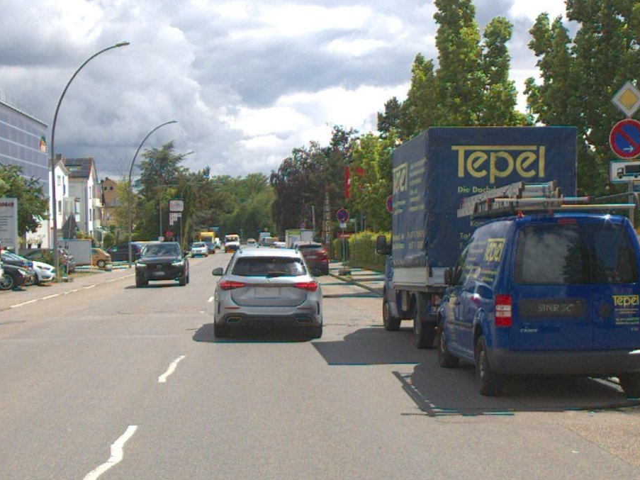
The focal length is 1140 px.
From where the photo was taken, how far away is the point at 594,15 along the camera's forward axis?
106ft

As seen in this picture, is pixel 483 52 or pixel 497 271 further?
pixel 483 52

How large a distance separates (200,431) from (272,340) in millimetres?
8659

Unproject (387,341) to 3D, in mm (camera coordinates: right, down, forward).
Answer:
(1067, 1532, 18233)

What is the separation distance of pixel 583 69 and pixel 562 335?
1987 centimetres

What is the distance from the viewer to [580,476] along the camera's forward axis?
769 cm

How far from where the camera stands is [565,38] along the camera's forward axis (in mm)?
30084

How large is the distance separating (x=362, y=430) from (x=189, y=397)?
264 centimetres

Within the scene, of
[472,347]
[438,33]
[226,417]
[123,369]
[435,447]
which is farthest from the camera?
[438,33]

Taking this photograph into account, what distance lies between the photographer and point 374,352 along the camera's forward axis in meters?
16.6

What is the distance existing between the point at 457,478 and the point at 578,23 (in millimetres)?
26191

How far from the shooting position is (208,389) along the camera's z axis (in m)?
12.4

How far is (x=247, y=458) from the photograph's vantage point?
8.31m

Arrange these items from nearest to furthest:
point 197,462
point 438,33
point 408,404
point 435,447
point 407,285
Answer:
point 197,462 < point 435,447 < point 408,404 < point 407,285 < point 438,33

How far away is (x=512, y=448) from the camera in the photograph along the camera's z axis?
8.73m

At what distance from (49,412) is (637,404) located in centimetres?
565

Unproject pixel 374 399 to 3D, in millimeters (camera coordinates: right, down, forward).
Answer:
(543, 1525, 11513)

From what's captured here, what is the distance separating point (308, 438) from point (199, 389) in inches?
134

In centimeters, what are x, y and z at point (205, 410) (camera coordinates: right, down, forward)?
(-110, 156, 1097)

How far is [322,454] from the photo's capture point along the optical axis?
8.32m

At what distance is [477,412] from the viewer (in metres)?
10.6

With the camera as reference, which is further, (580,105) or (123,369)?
(580,105)

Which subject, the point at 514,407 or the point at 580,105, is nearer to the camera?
the point at 514,407
